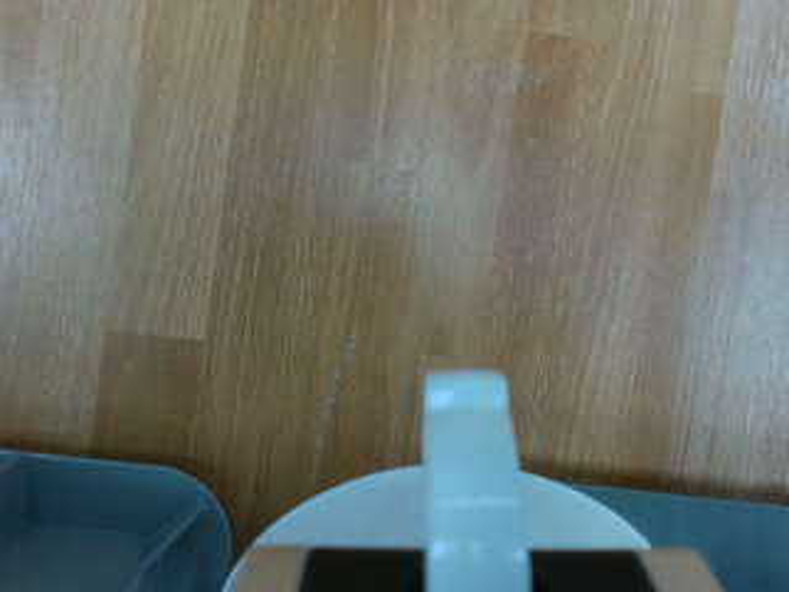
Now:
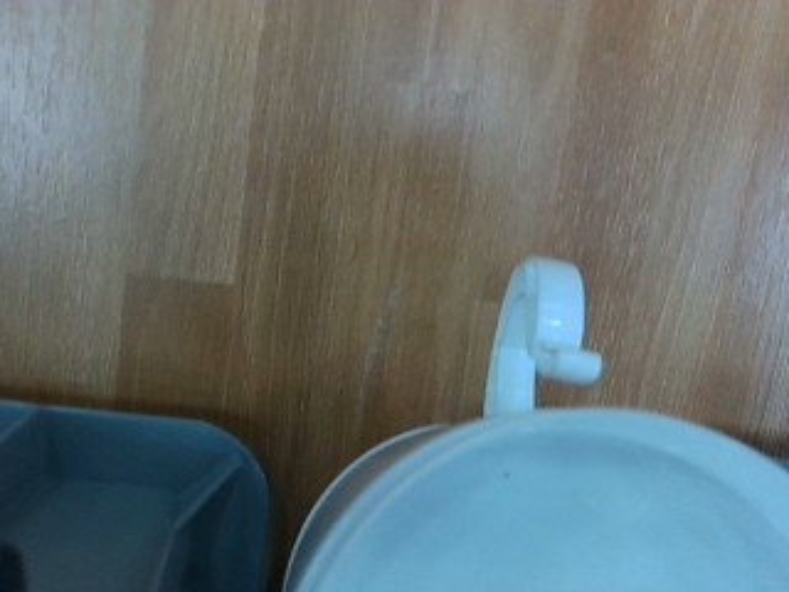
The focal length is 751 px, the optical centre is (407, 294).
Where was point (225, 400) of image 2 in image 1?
[193, 449]
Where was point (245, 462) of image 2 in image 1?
[209, 506]
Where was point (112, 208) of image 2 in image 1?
[95, 271]
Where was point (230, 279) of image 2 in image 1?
[200, 336]
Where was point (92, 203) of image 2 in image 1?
[77, 267]
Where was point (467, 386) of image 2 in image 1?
[417, 432]
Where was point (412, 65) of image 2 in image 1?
[365, 148]
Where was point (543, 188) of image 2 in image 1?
[480, 253]
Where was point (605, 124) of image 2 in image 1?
[532, 199]
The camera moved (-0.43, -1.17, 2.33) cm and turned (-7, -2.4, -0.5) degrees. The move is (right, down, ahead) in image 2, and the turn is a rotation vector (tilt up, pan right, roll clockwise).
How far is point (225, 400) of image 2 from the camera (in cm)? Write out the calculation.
Same point in image 1: (193, 449)
Lens distortion: small
With the camera's turn undone = (193, 449) rotated by (7, 2.4, 0.5) degrees = (229, 352)
Parallax in y = 352 - 400 = -48 px
Pixels from centre = 352 - 294 = 58 px
Depth = (focal length × move down - pixels from centre × move ahead) / parallax = (751 × (-1.17) - 58 × 2.33) / (-48) = (-878.67 - 135.14) / (-48) = -1013.81 / (-48) = 21.1 cm
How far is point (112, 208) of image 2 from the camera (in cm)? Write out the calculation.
Same point in image 1: (95, 271)
Lens distortion: small
With the camera's turn undone = (95, 271) rotated by (7, 2.4, 0.5) degrees = (129, 177)
Parallax in y = 177 - 208 = -31 px
Pixels from centre = 177 - 294 = -117 px
Depth = (focal length × move down - pixels from centre × move ahead) / parallax = (751 × (-1.17) - (-117) × 2.33) / (-31) = (-878.67 - (-272.61)) / (-31) = -606.06 / (-31) = 19.6 cm
